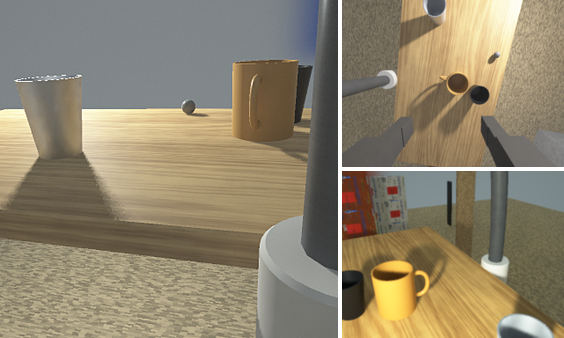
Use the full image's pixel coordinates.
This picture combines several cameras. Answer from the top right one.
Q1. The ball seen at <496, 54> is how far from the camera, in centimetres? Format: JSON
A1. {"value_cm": 43.2}

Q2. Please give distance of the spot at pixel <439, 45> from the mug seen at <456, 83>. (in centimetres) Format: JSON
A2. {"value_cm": 19.1}

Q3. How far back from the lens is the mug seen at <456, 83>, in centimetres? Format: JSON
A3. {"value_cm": 47.9}

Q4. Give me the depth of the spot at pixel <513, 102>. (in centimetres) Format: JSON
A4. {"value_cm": 147.6}

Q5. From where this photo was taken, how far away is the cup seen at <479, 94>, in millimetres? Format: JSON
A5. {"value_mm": 477}

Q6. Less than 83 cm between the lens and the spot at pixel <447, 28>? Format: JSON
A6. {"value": true}

